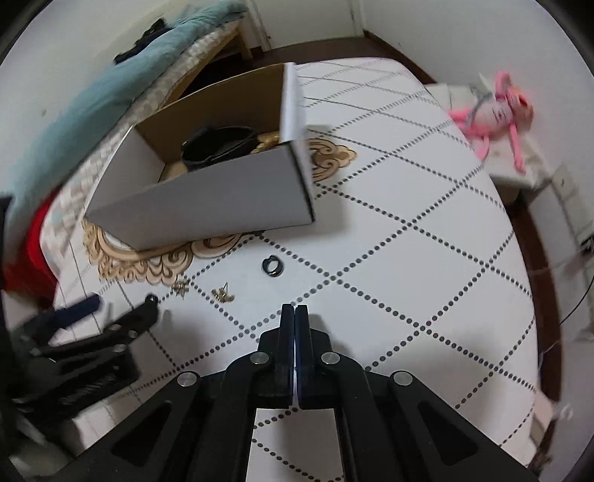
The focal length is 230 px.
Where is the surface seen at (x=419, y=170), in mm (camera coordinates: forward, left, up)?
(158, -95, 56)

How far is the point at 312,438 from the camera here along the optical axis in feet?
0.32

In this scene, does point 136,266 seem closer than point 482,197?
No

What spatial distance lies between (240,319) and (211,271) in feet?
0.14

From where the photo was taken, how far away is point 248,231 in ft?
0.54

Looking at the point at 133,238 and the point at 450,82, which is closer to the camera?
the point at 133,238

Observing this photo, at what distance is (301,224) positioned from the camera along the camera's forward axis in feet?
0.52

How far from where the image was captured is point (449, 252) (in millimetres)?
126

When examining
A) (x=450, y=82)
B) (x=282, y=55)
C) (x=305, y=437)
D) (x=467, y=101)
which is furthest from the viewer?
(x=282, y=55)

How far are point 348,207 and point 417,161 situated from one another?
0.246ft

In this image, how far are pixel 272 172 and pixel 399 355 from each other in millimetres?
119

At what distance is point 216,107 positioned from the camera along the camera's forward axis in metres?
0.18

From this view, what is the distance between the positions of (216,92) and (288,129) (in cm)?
12.6

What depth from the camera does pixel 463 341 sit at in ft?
0.33

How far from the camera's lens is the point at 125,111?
0.42 m

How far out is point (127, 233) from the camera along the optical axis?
157 mm

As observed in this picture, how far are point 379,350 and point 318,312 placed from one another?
42mm

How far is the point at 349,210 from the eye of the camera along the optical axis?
0.16m

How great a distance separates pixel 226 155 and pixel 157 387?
0.645 feet

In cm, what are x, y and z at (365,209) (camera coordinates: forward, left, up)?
(15.3, -4.6, 2.2)

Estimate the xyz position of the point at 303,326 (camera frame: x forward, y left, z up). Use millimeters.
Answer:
(98, -3, -38)

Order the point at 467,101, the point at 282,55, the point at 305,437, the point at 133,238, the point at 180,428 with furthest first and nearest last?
the point at 282,55
the point at 467,101
the point at 133,238
the point at 305,437
the point at 180,428
